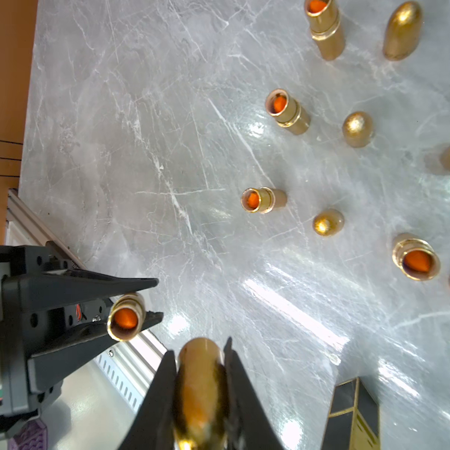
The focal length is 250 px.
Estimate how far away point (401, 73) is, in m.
0.174
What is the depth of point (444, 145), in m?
0.164
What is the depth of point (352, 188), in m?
0.195
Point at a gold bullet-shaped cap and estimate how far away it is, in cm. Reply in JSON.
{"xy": [402, 33], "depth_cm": 15.0}
